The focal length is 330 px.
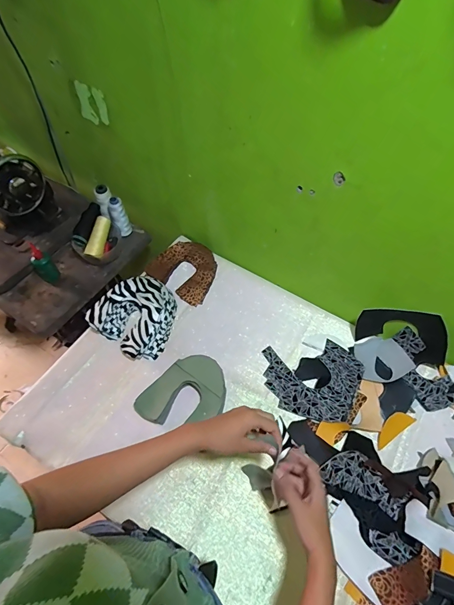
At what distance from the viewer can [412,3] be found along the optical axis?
0.352 meters

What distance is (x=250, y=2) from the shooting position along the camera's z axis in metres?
0.433

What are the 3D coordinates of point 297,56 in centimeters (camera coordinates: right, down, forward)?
(9.4, -32.8, 45.3)

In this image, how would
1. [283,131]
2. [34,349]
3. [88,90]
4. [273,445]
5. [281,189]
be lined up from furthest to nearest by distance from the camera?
[34,349] → [88,90] → [281,189] → [283,131] → [273,445]

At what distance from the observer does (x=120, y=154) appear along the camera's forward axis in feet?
2.881

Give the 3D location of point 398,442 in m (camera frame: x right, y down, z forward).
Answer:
(0.340, 0.278, 0.657)

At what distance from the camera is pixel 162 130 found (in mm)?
709

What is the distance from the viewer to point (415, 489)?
56.4cm

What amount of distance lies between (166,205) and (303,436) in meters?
0.692

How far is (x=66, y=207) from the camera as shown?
102.7cm

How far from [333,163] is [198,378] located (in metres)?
0.463

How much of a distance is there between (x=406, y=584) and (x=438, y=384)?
0.368 m

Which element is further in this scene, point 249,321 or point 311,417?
point 249,321

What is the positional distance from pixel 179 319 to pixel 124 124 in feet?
1.535

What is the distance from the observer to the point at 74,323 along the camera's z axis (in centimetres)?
124.1

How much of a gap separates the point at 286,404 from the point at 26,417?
521mm

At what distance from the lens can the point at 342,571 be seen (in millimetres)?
525

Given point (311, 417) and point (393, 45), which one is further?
point (311, 417)

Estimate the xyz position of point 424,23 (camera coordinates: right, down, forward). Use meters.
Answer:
(0.207, -0.292, 0.358)

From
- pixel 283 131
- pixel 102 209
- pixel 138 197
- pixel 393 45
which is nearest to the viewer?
pixel 393 45

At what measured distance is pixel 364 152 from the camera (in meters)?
0.498

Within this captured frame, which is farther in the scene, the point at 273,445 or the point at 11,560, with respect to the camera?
the point at 273,445

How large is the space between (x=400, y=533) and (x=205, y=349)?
475mm
